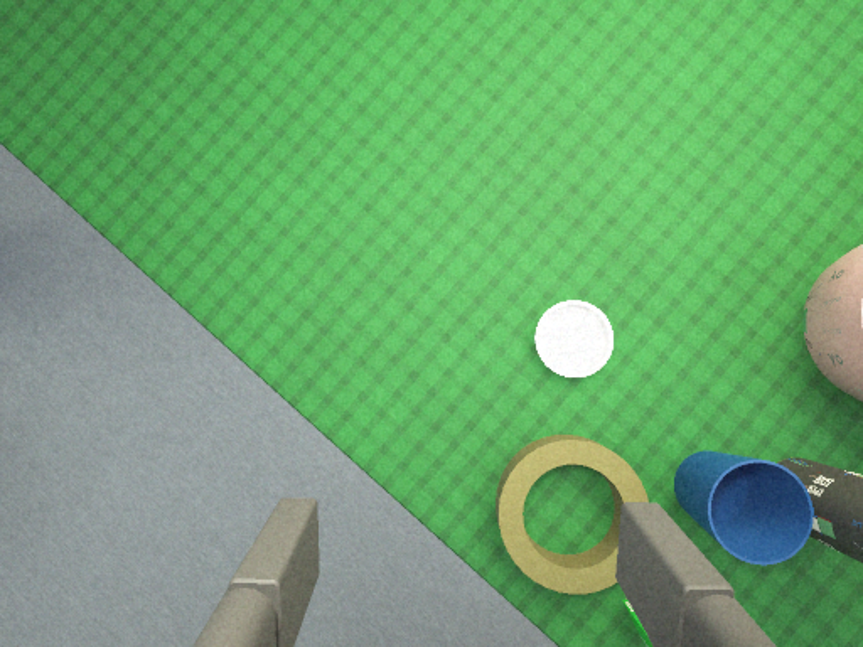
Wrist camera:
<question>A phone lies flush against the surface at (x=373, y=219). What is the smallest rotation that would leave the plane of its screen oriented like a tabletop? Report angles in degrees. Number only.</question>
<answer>0</answer>
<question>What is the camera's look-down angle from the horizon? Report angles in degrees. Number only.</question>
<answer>85</answer>
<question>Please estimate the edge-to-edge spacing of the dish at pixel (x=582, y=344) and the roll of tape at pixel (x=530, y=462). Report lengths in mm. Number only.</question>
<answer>46</answer>
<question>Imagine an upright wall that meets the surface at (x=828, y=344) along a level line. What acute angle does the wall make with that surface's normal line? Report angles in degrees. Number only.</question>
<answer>79</answer>
